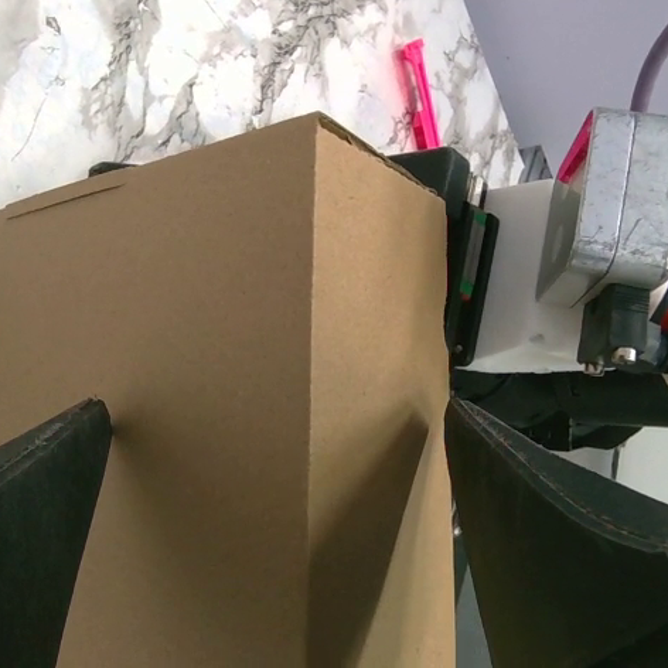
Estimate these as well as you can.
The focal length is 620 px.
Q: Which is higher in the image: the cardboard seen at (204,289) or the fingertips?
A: the cardboard seen at (204,289)
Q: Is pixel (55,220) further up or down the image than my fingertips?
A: up
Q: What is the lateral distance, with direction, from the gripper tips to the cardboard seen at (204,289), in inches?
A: 0.6 inches to the left
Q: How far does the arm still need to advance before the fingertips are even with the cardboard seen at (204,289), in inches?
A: 0.5 inches
